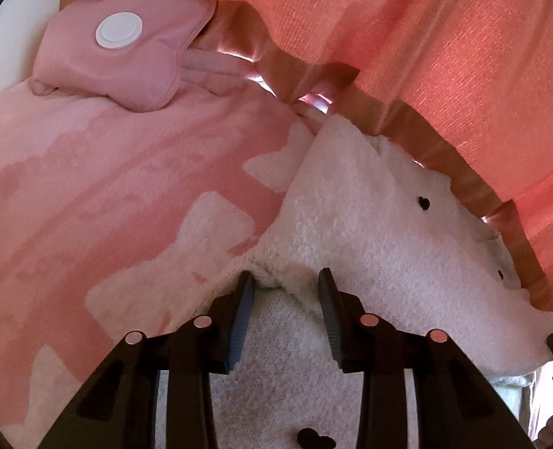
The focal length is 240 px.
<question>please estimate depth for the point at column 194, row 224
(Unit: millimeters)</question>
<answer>Roughly 133 mm from the viewpoint.</answer>
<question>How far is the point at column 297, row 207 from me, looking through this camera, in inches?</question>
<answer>Estimated at 5.5 in.</answer>
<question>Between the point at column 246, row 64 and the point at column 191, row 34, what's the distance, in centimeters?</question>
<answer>It's about 7.0 cm.</answer>
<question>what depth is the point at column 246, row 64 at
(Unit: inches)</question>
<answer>It's 8.2 in away.</answer>
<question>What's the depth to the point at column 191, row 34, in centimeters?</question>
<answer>The point at column 191, row 34 sits about 15.8 cm away.</answer>
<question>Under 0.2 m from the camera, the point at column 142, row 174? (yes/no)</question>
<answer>yes</answer>
